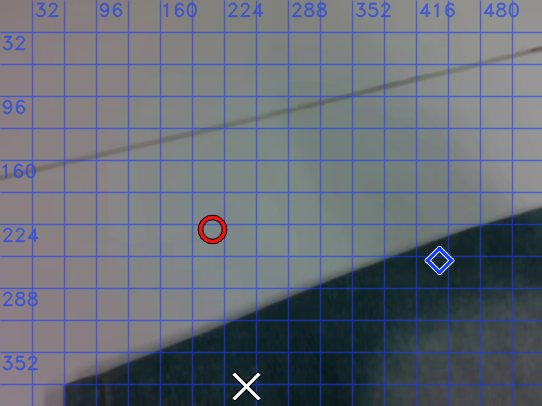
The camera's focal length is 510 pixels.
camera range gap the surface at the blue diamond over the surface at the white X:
0.045 m.
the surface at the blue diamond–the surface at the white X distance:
0.119 m.
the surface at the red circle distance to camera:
0.271 m.
